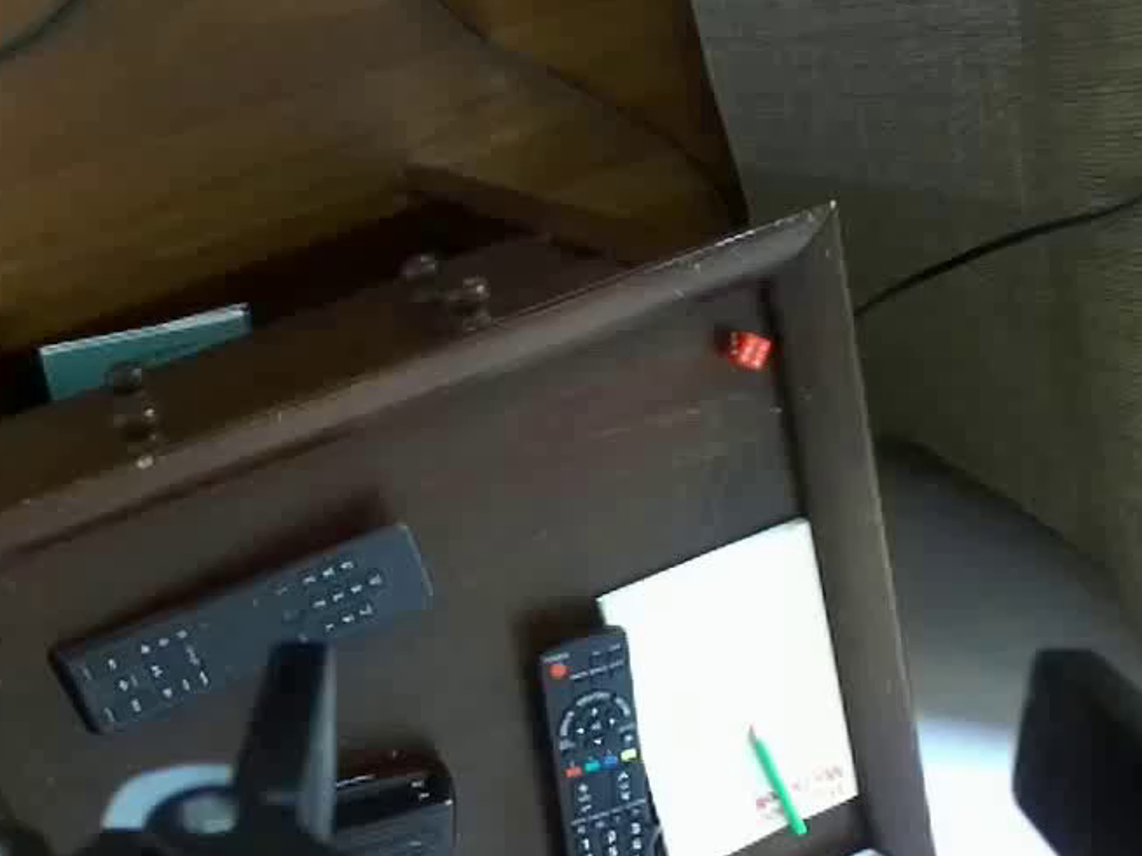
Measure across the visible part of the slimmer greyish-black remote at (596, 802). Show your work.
Actual size ~ 5.0 cm
Opposite edges: (560, 808), (648, 795)
Size in the image = sqrt((648 - 560)**2 + (808 - 795)**2) = 89 px
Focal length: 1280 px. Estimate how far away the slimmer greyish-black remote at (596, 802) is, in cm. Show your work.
Distance from the camera = focal length * actual size / size in the image = 1280 * 5.0 / 89 = 71.9 cm
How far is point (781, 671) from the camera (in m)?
0.71
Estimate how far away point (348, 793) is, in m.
0.67
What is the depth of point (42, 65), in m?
1.15
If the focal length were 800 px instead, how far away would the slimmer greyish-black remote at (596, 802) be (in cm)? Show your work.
Distance from the camera = focal length * actual size / size in the image = 800 * 5.0 / 89 = 44.9 cm
